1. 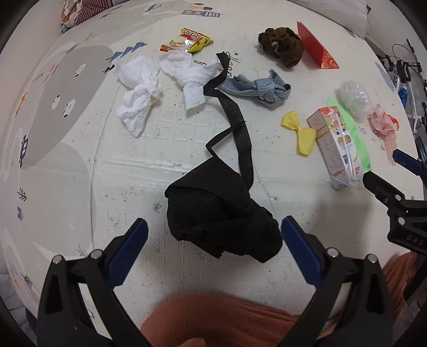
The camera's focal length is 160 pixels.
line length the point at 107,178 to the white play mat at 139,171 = 1.8 inches.
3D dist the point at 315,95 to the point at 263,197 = 7.5 inches.
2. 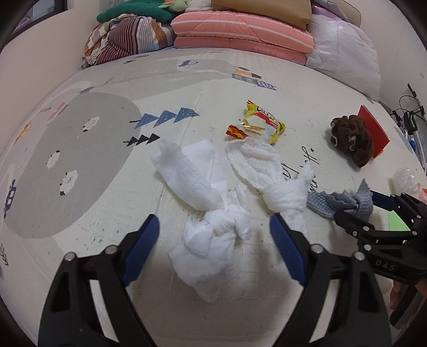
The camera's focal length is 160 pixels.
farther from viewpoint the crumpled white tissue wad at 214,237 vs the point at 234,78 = The point at 234,78.
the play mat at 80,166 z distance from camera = 6.7 inches.
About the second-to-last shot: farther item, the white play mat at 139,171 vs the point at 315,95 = The point at 315,95.
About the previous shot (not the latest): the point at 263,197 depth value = 6.8 inches.
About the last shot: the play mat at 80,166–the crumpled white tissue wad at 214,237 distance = 8.0 inches.
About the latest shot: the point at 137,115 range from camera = 8.6 inches.
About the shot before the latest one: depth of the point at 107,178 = 6.7 inches.
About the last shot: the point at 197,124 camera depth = 7.3 inches.
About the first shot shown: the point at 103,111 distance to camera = 7.2 inches.
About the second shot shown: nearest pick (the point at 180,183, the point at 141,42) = The point at 180,183.
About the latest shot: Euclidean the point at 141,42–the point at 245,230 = 32.3 inches.
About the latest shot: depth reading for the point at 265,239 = 5.0 inches.
